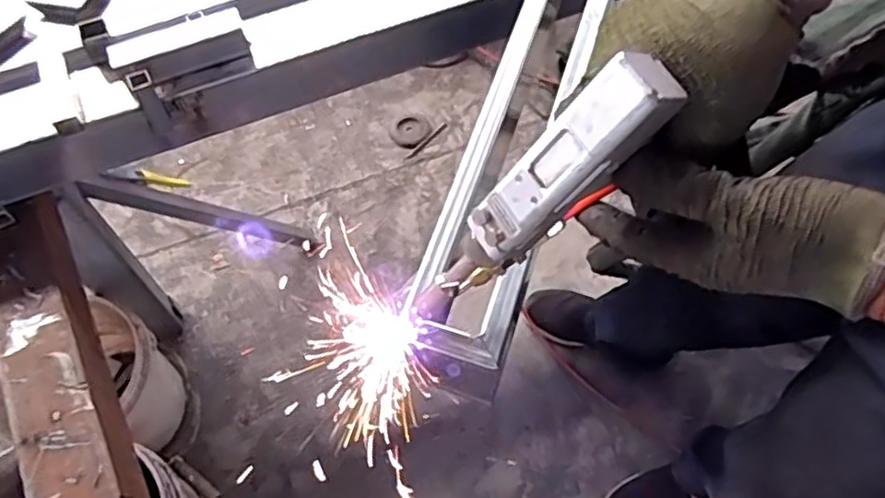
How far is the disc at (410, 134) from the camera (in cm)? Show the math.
Edge pixels: (395, 144), (427, 120)
Real span ~ 9.5 cm
Span in pixels = sqrt((427 - 395)**2 + (144 - 120)**2) = 40 px
Focal length ~ 680 px
Distance from the camera = focal length * real span / span in pixels = 680 * 9.5 / 40 = 161.5 cm
